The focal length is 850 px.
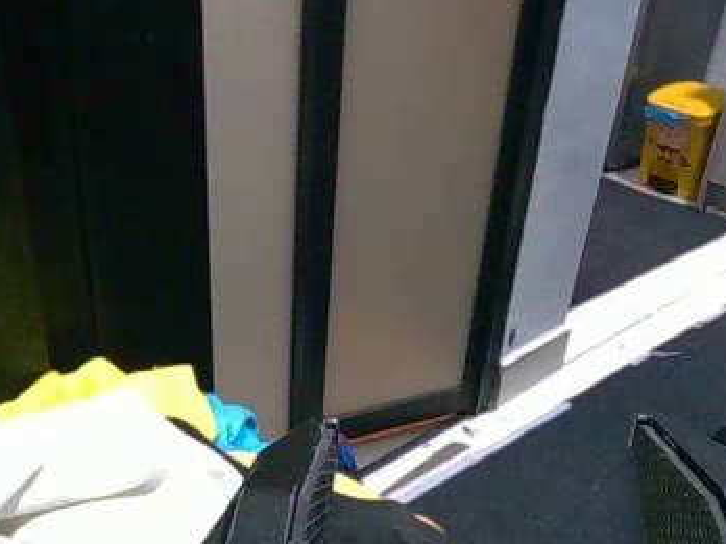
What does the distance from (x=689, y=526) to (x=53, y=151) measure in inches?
17.87

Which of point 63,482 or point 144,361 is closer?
point 63,482

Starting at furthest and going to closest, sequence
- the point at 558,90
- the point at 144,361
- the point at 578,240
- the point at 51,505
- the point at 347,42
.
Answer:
1. the point at 578,240
2. the point at 558,90
3. the point at 347,42
4. the point at 144,361
5. the point at 51,505

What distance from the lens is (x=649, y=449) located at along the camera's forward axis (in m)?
0.106

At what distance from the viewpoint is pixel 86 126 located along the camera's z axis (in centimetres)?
49.2

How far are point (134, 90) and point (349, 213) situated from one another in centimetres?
58.9

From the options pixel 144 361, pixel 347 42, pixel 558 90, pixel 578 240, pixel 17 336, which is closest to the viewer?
pixel 17 336

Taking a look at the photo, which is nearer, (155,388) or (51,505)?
(51,505)

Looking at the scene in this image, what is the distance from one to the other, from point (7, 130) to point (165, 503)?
9.92 inches

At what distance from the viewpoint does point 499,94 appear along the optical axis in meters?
1.128

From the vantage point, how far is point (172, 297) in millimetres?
592

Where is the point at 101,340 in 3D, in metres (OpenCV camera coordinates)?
(-0.170, 0.045, 0.555)

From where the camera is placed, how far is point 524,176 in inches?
46.79

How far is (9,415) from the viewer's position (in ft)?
1.555

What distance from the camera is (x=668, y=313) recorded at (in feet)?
5.441

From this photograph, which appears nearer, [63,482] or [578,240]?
[63,482]

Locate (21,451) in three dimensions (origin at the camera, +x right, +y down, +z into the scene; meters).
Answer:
(-0.121, 0.064, 0.301)

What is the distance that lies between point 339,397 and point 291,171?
1.172ft

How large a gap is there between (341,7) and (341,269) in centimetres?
32.7

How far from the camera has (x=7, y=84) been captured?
1.469 ft

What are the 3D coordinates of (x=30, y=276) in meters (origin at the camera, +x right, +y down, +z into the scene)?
(-0.192, 0.003, 0.495)

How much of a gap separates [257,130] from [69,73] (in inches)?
19.87

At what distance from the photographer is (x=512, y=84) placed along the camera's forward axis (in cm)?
113.2
